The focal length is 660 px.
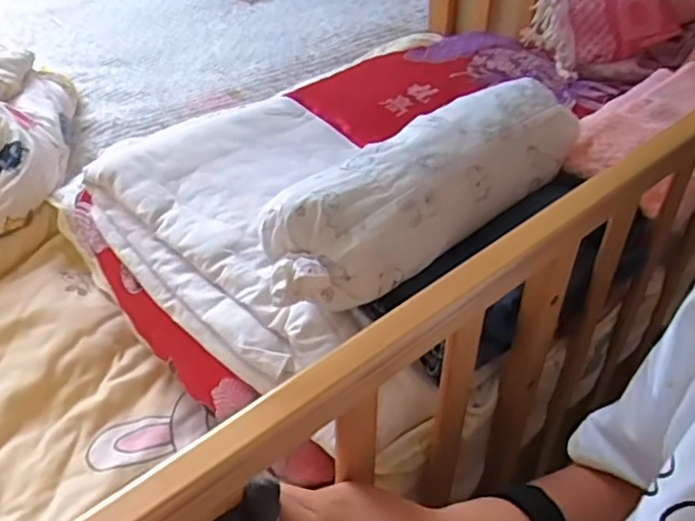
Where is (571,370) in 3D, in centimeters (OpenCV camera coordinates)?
(22.1, 10.9, 65.5)

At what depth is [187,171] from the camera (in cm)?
71.4

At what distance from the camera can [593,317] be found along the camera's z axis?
0.62m

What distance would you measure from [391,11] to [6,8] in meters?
0.79

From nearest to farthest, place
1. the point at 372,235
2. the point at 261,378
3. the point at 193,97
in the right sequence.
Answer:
the point at 372,235 → the point at 261,378 → the point at 193,97

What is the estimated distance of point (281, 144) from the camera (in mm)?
760

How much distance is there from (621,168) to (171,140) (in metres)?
0.48

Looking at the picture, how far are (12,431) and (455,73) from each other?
68.0 centimetres

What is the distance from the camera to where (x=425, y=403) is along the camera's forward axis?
0.52 metres

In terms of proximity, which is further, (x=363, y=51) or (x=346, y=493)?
(x=363, y=51)

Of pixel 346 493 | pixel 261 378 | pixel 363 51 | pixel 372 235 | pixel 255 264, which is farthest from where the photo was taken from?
pixel 363 51

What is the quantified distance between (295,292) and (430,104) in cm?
43.5

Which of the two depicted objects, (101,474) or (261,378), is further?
(101,474)

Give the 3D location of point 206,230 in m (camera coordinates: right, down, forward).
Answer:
(-0.138, -0.029, 0.645)

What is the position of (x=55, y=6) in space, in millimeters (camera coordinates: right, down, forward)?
(-604, -526, 1373)

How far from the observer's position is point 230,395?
57.4 cm

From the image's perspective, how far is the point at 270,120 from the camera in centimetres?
78.8

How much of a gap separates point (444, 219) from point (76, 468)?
1.358 ft

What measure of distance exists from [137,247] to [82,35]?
81.4 centimetres

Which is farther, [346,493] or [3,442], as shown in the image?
[3,442]

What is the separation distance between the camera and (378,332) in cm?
35.6

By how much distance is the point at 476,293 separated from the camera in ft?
1.26

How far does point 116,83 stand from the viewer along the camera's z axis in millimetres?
1159
